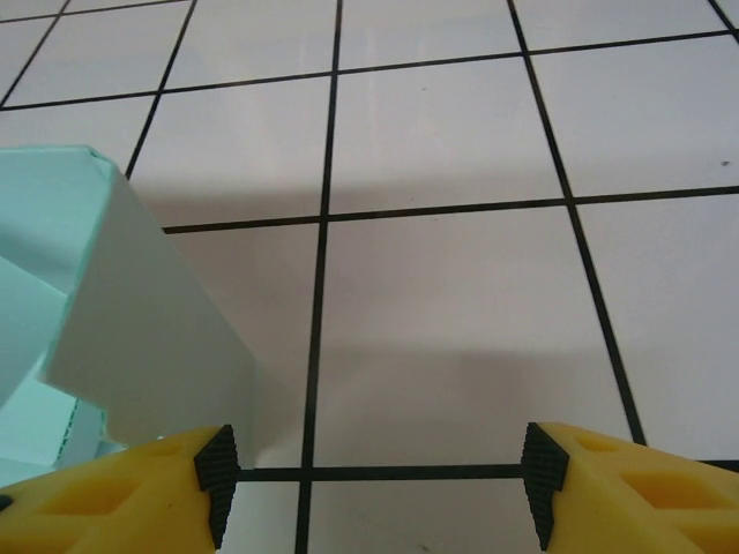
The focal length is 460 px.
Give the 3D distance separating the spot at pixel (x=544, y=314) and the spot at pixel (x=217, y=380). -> About 10.9 centimetres
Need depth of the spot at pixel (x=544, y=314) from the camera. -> About 15.8 centimetres
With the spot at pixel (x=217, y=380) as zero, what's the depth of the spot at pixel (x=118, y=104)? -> About 13.1 centimetres
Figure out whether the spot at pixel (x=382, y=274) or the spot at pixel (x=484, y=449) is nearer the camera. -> The spot at pixel (x=484, y=449)
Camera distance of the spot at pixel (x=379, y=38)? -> About 25.5 centimetres
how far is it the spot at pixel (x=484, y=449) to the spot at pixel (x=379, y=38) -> About 22.4 centimetres
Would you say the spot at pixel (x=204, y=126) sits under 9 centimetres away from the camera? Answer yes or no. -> No
